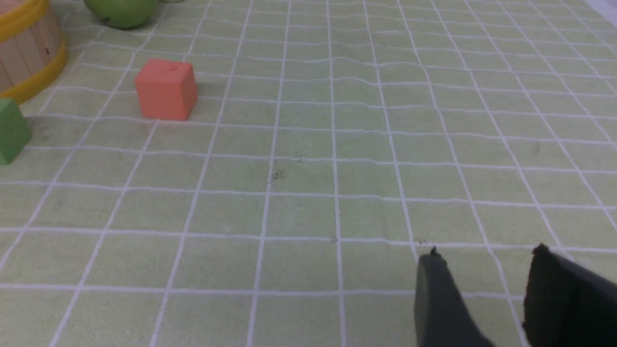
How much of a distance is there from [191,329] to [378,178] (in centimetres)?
16.2

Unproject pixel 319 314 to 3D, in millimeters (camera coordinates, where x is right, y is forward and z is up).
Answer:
(1, 233, -71)

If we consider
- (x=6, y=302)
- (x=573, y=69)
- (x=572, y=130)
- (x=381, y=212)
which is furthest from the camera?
(x=573, y=69)

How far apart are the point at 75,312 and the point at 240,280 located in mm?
86

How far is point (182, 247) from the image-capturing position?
0.265 metres

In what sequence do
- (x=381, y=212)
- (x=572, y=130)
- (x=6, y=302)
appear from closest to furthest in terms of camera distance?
(x=6, y=302) < (x=381, y=212) < (x=572, y=130)

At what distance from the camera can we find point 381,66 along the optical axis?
44.7 cm

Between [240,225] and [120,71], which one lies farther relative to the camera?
[120,71]

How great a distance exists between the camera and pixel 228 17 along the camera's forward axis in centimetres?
53.2

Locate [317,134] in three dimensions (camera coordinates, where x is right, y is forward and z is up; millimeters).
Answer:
(0, 356, 39)

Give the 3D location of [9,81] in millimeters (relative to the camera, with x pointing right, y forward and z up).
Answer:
(-249, 354, 81)

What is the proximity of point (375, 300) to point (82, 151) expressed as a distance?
0.801 feet

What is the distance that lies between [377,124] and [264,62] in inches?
5.89

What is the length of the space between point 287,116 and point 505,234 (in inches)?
7.72

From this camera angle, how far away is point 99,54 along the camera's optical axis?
445 millimetres

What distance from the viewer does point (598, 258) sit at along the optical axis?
0.268 meters

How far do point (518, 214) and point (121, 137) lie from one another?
30.0 centimetres

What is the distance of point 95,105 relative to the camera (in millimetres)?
377

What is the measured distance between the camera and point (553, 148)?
1.154 feet

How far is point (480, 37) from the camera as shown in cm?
50.6

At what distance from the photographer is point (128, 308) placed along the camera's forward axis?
0.234 m
